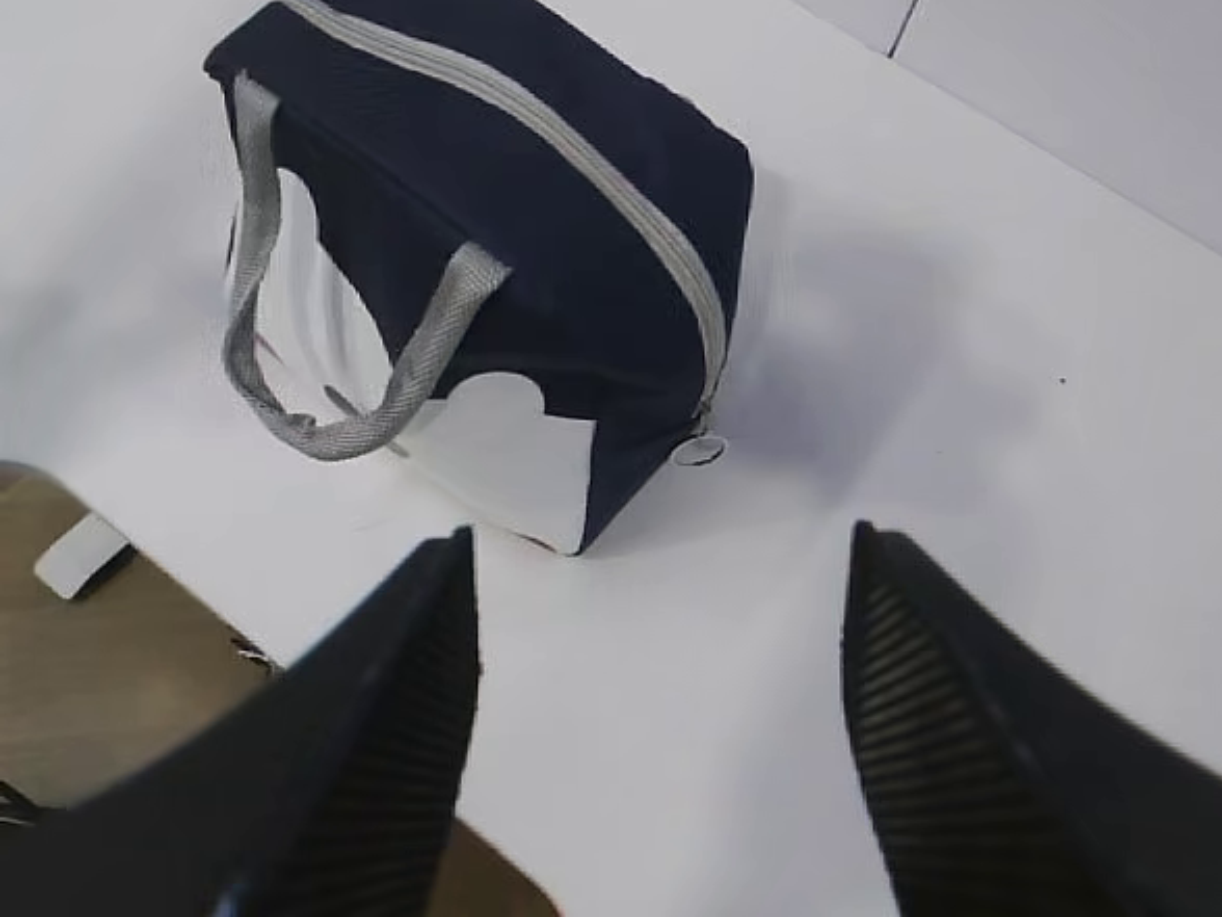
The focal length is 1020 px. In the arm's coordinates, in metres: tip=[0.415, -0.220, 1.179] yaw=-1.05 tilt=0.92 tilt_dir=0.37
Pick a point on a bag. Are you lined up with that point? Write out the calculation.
Bag: pixel (522, 190)
Where the gripper would land, going straight down: (481, 833)
Error right in the picture ≈ -0.010 m, after correcting for the viewing angle (in raw pixels, the point is right of the landing spot)
Error up in the picture ≈ 0.191 m
Picture right, in the arm's axes = (cos(yaw), sin(yaw)) = (cos(-1.05), sin(-1.05)) = (0.498, -0.867)
Picture up, in the arm's axes = (-sin(yaw), cos(yaw)) = (0.867, 0.498)
Move = error right * picture right + error up * picture up = -0.010 * (0.498, -0.867) + 0.191 * (0.867, 0.498) = (0.161, 0.104) m
Goal = tip + move = (0.415, -0.220) + (0.161, 0.104) = (0.576, -0.116) m
Distance to move = sqrt(0.161^2 + 0.104^2) = 0.192 m
Lined up (within 0.02 m)? 0.192 >= 0.02, so no
